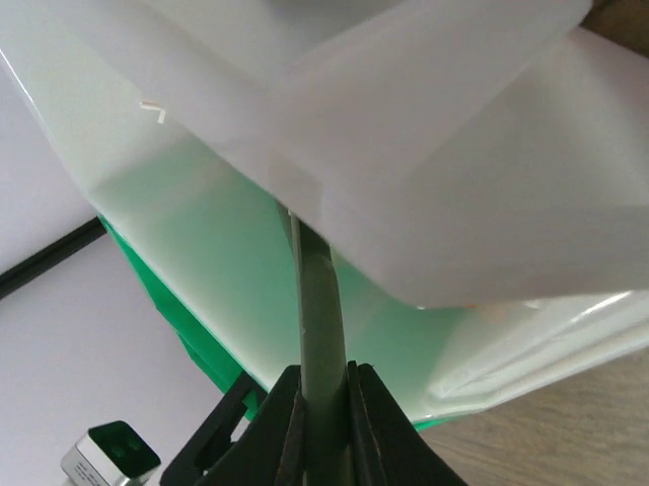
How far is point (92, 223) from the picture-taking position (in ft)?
2.295

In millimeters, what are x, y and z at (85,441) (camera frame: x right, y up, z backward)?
(-140, -118, -232)

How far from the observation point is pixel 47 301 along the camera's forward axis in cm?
66.5

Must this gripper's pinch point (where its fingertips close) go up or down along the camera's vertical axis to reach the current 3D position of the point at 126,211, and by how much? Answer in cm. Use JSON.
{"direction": "up", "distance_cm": 4.8}

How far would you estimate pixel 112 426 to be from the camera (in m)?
0.256

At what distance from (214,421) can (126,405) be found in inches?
22.26

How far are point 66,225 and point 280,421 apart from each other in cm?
71.7

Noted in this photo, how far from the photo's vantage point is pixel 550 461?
194 millimetres

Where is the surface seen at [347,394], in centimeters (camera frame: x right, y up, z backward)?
(0.5, -2.9, -7.6)

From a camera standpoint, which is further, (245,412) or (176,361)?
(176,361)

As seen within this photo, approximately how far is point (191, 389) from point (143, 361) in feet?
0.328

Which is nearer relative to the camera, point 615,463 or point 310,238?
point 310,238

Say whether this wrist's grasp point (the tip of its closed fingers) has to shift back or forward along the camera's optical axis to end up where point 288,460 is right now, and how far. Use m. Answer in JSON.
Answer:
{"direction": "back", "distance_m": 0.040}

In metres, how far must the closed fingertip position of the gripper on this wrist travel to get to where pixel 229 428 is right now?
0.168

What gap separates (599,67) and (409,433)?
0.081 metres

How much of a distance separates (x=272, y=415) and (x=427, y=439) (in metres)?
0.274

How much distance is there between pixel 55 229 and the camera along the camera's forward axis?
631mm

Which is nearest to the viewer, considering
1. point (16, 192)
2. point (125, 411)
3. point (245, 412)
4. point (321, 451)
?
point (321, 451)

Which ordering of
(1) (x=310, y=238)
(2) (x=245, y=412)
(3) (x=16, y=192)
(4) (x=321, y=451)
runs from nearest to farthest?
(4) (x=321, y=451), (1) (x=310, y=238), (2) (x=245, y=412), (3) (x=16, y=192)

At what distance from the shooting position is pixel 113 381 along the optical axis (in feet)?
2.237

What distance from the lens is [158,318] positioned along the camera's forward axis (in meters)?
0.734

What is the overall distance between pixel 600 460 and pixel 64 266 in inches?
30.46

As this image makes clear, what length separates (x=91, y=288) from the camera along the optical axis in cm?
69.8

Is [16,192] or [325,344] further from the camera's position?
[16,192]

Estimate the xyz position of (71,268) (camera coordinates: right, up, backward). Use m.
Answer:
(-0.442, -0.046, -0.691)

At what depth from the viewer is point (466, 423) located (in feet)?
0.766

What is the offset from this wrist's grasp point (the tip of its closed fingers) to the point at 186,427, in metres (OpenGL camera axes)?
(-0.250, -0.303, -0.620)
